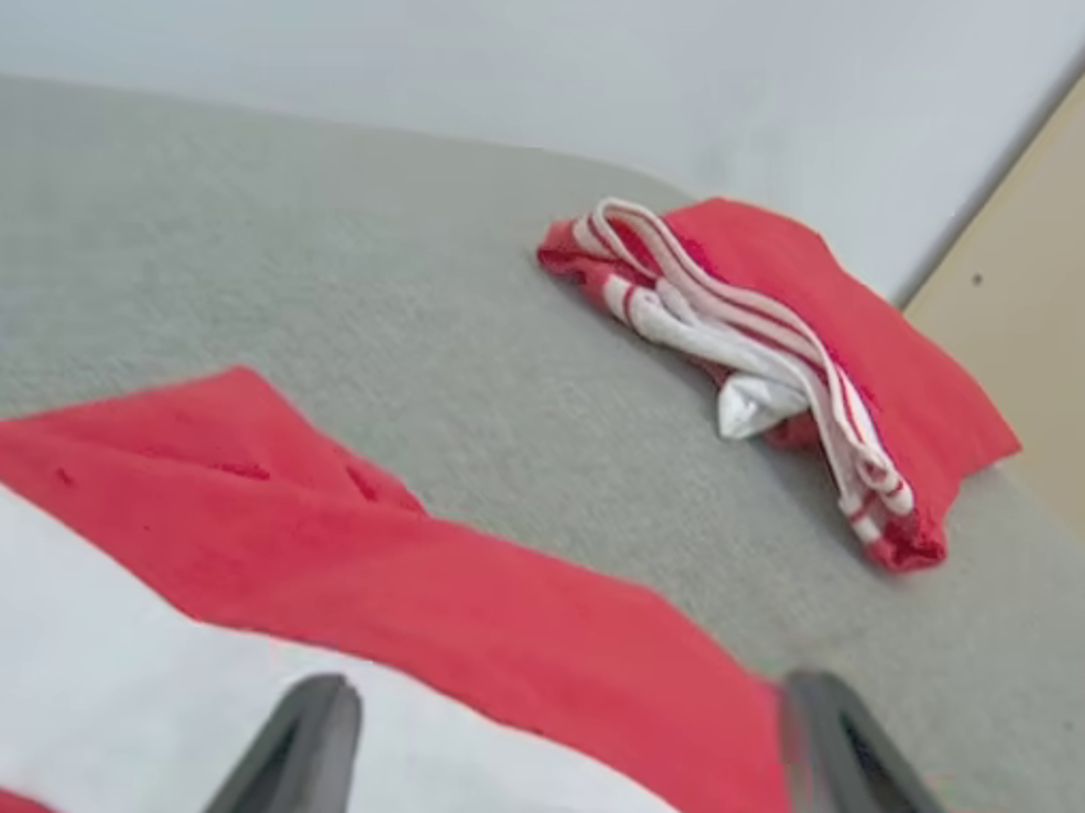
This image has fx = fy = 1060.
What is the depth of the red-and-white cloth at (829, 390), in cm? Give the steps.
Physical span ≈ 16.1 cm
Edge pixels: (625, 202), (951, 502)
Span in the image = sqrt((951 - 625)^2 + (502 - 202)^2) = 443 px
Depth = focal length * physical span / span in the image = 1060 * 16.1 / 443 = 38.5 cm
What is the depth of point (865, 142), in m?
1.073
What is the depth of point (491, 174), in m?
0.465
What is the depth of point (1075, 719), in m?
0.365
